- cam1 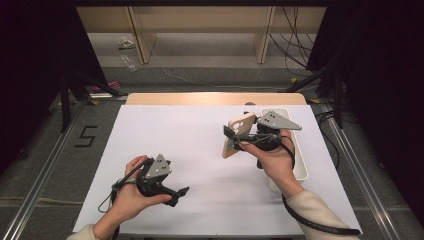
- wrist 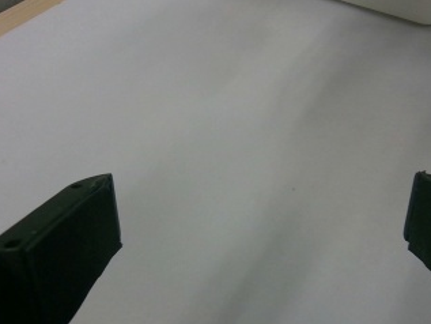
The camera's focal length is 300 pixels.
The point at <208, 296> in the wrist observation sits 17cm from the camera.
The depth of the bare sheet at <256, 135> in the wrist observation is 23cm.
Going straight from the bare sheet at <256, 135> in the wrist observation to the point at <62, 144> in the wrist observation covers 15cm.
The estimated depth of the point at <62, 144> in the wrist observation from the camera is 24cm.
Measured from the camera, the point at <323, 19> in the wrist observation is 30cm away.
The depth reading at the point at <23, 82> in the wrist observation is 29cm.
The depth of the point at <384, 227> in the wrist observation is 18cm.
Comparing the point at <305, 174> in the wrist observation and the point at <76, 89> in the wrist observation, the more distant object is the point at <76, 89> in the wrist observation.
